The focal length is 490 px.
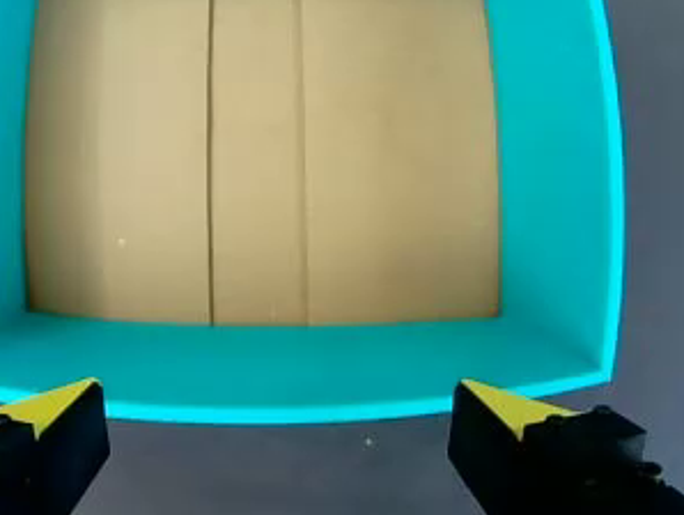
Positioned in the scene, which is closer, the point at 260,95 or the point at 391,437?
the point at 260,95

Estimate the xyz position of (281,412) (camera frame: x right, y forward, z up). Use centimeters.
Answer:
(-2.5, 20.6, -6.9)

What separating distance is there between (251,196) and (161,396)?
0.160m

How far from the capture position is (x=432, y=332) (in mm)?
321

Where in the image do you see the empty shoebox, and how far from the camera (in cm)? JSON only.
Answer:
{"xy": [260, 382], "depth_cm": 23.3}

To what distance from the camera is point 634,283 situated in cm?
38.3

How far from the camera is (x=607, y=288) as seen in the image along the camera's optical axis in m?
0.225

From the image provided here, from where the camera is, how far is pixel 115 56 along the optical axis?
0.983 feet

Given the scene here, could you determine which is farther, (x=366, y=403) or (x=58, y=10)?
(x=58, y=10)

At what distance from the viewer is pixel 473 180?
13.62 inches

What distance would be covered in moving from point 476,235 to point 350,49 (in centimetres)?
16.3

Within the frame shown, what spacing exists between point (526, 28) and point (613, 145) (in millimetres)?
114

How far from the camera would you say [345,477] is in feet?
1.195

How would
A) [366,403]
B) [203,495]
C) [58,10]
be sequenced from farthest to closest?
[203,495], [58,10], [366,403]

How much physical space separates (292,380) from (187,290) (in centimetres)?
12.6

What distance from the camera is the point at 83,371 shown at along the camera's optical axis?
0.739ft

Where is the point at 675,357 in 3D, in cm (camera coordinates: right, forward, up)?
(34.1, 40.2, -11.0)

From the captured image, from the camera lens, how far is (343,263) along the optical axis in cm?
33.8
